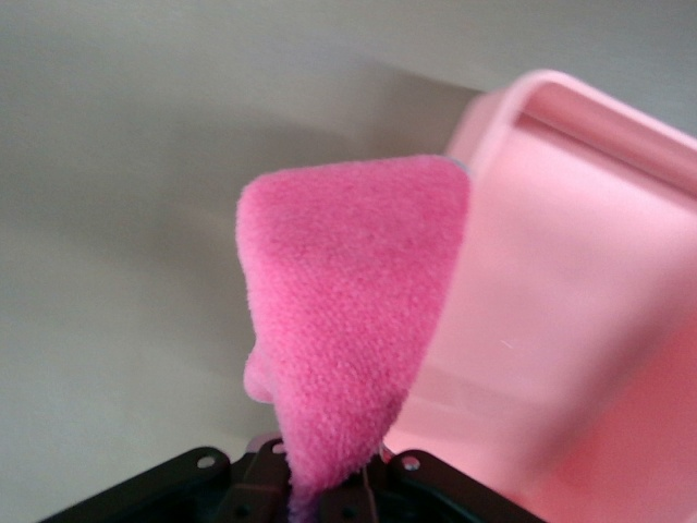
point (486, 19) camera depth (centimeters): 25.0
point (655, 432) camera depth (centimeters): 30.3
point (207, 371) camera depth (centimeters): 36.0
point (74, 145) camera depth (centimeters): 28.7
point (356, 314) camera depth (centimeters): 13.1
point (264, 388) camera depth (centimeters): 13.9
